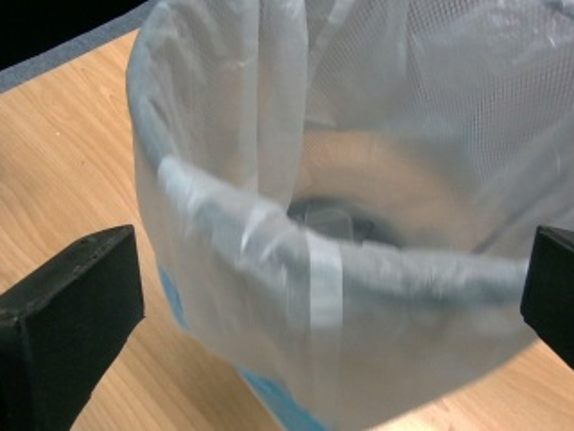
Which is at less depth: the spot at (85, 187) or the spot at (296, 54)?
spot at (296, 54)
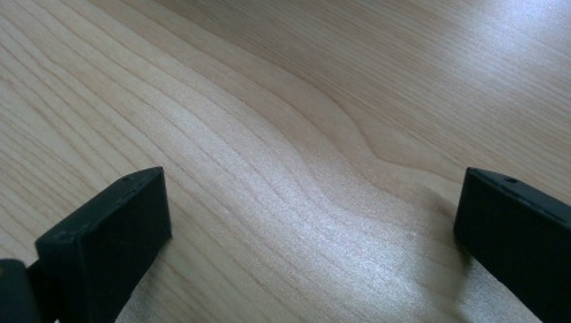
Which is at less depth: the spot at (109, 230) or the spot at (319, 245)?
spot at (109, 230)
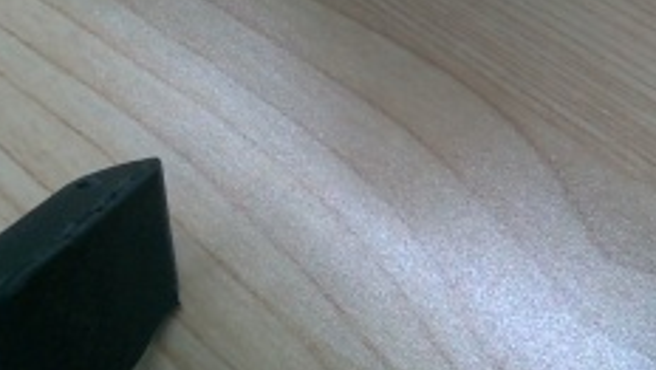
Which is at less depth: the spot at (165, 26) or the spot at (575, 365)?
spot at (575, 365)
